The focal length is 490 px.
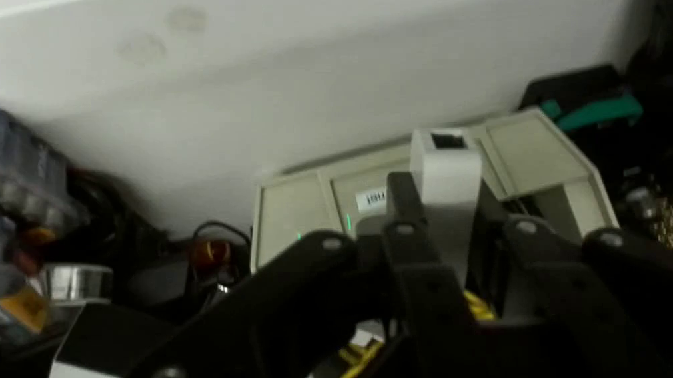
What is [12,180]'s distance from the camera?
278 mm

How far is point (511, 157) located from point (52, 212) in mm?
282

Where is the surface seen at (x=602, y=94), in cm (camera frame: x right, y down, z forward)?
(18.1, -6.5, 32.5)

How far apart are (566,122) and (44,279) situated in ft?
1.129

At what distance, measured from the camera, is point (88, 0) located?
0.796 feet

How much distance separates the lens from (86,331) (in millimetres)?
301

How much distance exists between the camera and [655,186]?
310 millimetres

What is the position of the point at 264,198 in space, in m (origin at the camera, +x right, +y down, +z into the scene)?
(-0.044, 0.006, 0.306)

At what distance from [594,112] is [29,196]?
353 mm

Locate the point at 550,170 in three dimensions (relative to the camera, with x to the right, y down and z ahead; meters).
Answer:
(0.127, -0.011, 0.285)

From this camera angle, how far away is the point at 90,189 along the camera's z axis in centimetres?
34.4

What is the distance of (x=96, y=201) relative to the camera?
0.346 m

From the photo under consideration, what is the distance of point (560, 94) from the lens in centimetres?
33.9

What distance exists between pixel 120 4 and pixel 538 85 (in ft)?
0.888

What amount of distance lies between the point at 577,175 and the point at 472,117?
11.0cm

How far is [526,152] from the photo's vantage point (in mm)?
294

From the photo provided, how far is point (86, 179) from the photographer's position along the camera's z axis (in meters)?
0.347
